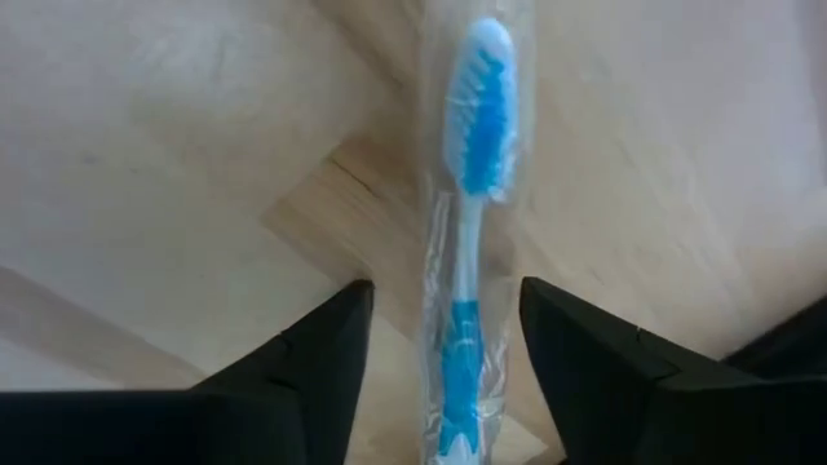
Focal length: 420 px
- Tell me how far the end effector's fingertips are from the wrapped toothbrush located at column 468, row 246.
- My estimate: 20 millimeters.
